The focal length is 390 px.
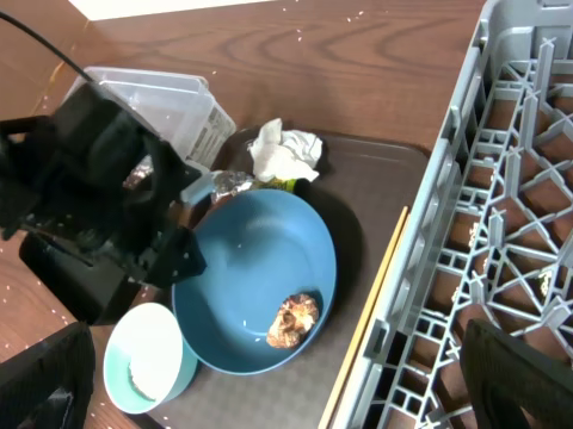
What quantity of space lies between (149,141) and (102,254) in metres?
0.12

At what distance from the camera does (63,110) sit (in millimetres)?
291

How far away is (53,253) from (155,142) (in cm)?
47.3

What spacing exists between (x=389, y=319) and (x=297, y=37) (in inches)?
18.36

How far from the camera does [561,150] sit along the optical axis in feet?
1.20

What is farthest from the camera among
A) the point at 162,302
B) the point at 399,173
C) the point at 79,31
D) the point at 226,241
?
the point at 79,31

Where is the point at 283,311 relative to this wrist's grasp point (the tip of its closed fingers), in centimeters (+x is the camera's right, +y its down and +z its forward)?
(-0.2, 6.5, 30.4)

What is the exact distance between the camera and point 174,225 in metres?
0.37

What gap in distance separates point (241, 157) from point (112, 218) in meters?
0.25

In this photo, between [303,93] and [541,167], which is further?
[303,93]

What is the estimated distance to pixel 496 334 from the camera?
8.2cm

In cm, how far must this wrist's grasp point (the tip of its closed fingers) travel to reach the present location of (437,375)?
29.7

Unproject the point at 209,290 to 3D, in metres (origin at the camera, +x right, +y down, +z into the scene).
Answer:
(-0.092, 0.091, 0.462)

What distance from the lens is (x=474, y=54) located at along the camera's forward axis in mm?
340

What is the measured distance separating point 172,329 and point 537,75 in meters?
0.46

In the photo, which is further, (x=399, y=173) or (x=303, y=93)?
(x=303, y=93)

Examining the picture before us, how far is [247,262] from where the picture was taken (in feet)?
1.56

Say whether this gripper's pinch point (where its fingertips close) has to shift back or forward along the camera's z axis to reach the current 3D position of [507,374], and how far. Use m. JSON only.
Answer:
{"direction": "back", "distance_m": 0.022}

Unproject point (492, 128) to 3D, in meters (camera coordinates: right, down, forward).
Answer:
(0.211, -0.089, 0.399)

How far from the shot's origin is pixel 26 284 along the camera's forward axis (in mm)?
667

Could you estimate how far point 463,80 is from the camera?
0.34 m

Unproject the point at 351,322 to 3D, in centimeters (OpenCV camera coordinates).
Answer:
(6.6, 11.0, 39.5)

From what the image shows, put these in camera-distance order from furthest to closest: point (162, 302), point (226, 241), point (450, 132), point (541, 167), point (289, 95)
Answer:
1. point (289, 95)
2. point (162, 302)
3. point (226, 241)
4. point (541, 167)
5. point (450, 132)

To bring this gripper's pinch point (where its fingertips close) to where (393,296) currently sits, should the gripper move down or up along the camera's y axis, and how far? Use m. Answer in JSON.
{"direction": "down", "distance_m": 0.028}

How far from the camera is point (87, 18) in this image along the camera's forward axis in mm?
956

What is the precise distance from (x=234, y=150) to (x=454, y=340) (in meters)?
0.37

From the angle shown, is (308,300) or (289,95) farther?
(289,95)
